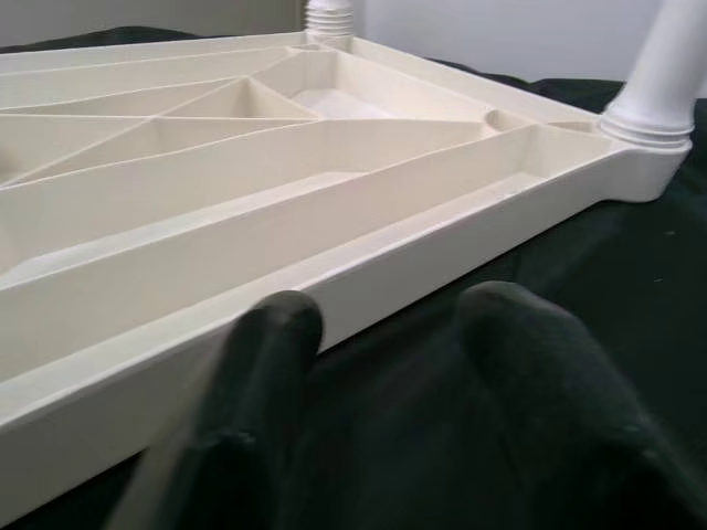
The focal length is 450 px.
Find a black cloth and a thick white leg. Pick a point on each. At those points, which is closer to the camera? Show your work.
Black cloth: pixel (393, 414), depth ≈ 12.5 cm
Thick white leg: pixel (329, 17), depth ≈ 37.8 cm
Depths: 12.5 < 37.8
Closer to the camera: black cloth
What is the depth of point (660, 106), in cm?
21.8
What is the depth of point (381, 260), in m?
0.145
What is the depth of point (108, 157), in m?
0.206
